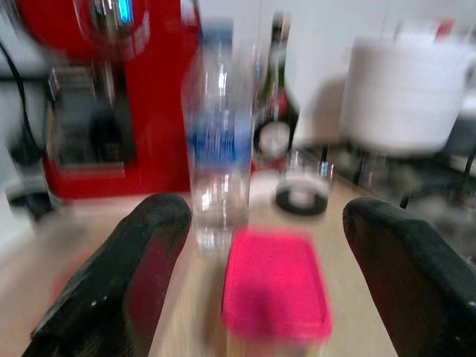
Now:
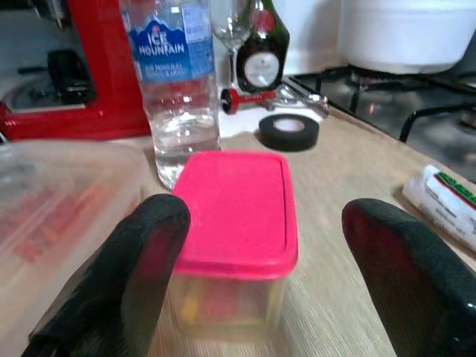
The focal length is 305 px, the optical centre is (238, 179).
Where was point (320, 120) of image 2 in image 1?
[327, 186]
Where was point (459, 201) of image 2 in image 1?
hidden
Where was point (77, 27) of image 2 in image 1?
[129, 102]
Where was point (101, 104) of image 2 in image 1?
[138, 165]
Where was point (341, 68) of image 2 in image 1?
[343, 141]
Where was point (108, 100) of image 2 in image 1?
[145, 162]
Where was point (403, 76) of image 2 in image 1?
[398, 154]
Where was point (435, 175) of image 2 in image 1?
hidden
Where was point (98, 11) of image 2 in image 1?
[150, 92]
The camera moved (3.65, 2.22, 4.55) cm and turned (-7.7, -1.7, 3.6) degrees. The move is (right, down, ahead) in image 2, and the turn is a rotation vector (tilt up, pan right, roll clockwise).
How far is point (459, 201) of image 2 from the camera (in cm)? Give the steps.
In image 1: hidden, so can't triangulate
Estimated depth ≈ 20.9 cm
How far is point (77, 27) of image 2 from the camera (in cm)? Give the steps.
In image 1: (129, 102)
Lens distortion: small
With the camera's turn undone = (129, 102) rotated by (7.7, 1.7, -3.6) degrees = (129, 65)
Disparity in x = 129 − 77 = 52 px
Pixels from centre = 129 − 238 = -109 px
Depth = (focal length × move right − pixels from centre × move ahead) / disparity = (305 × 3.65 − (-109) × 4.55) / 52 = (1113.25 − (-495.95)) / 52 = 1609.2 / 52 = 30.9 cm
